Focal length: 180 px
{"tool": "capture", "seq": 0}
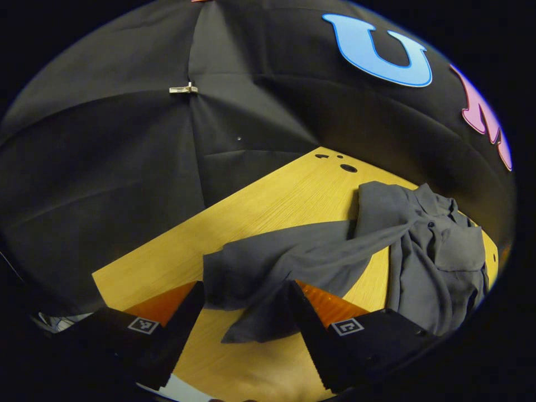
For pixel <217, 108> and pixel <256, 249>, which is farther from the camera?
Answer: Pixel <217, 108>.
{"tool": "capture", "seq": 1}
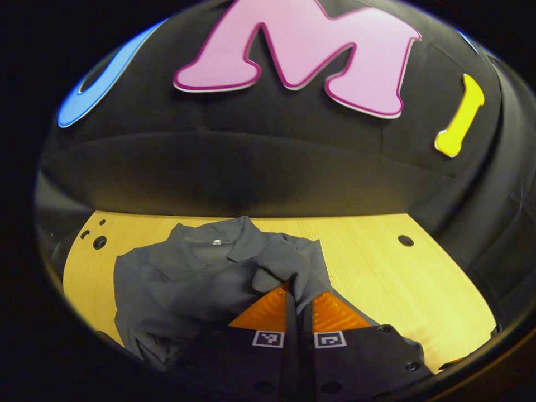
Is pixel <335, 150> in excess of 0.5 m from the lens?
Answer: No.
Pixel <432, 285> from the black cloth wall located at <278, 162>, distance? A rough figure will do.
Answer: 0.44 m.
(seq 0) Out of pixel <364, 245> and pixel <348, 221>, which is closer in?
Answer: Pixel <364, 245>.
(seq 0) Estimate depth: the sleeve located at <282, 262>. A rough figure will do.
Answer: 0.18 m.
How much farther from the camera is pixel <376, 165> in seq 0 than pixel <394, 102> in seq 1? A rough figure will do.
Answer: 0.34 m.
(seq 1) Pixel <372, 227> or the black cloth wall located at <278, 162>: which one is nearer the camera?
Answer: The black cloth wall located at <278, 162>.
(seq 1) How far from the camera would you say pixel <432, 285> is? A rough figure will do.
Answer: 0.22 m.
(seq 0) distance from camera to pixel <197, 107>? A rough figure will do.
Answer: 0.47 m.
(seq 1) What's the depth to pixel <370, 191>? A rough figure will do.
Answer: 0.36 m.
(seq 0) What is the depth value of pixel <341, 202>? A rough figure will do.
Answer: 0.33 m.
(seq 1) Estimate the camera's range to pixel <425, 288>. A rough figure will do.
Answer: 0.22 m.
